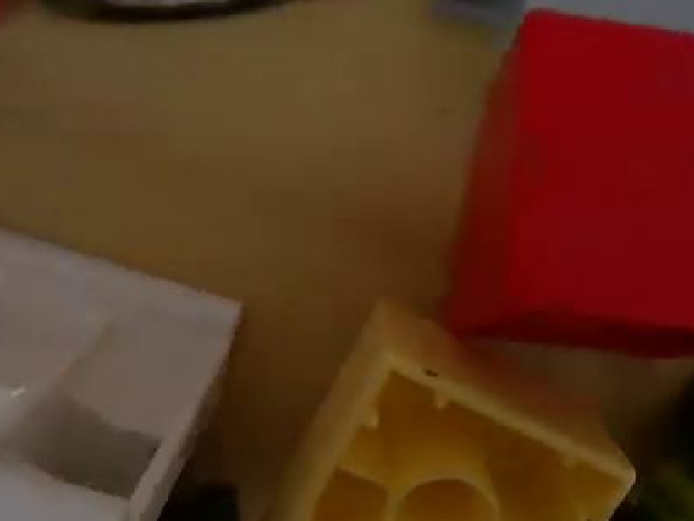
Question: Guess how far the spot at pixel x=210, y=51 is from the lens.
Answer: 0.089m

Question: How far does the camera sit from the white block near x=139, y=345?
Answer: 0.082m

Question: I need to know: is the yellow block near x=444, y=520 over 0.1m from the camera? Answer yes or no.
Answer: no

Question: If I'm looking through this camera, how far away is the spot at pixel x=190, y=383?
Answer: 0.080m

